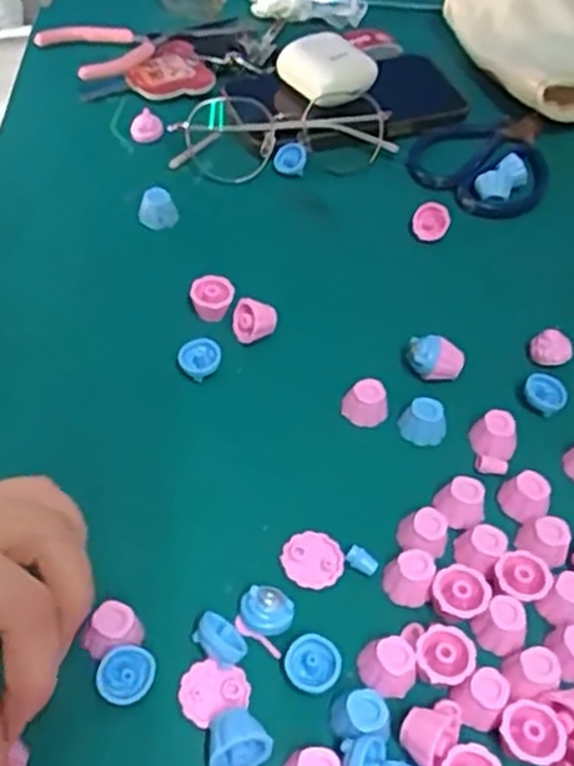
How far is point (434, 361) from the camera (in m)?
0.360
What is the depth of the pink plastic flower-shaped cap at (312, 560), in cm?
30.7
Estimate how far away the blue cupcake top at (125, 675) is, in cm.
27.0
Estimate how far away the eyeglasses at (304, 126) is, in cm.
46.8
